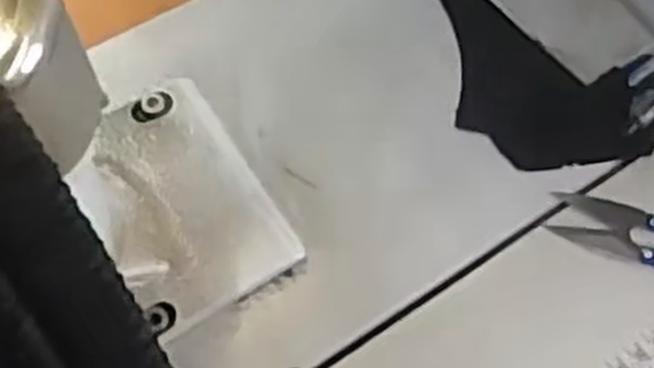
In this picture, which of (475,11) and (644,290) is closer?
(644,290)

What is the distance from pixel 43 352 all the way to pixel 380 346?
19.5 cm

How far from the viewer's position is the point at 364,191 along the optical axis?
411 mm

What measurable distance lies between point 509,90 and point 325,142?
9.2cm

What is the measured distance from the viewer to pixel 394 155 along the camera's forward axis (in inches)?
16.43

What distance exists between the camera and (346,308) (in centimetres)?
39.3

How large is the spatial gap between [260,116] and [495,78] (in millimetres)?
112

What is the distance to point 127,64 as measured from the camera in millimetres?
433

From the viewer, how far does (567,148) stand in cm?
42.3

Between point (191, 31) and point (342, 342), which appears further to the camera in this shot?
point (191, 31)

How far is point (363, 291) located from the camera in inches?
15.54

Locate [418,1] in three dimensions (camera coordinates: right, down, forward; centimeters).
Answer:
(4.5, -8.9, 45.2)

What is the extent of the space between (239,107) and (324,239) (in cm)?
7.4

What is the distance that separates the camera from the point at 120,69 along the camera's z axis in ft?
1.416

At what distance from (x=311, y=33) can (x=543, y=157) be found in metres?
0.123

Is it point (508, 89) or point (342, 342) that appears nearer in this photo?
point (342, 342)

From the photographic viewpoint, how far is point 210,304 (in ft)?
1.278

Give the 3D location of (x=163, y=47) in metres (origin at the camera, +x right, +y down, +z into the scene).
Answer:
(-0.075, -0.063, 0.440)

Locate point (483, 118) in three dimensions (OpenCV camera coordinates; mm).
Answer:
(73, -30, 432)

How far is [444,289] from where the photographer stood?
15.57 inches

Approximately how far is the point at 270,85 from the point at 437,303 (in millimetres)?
124
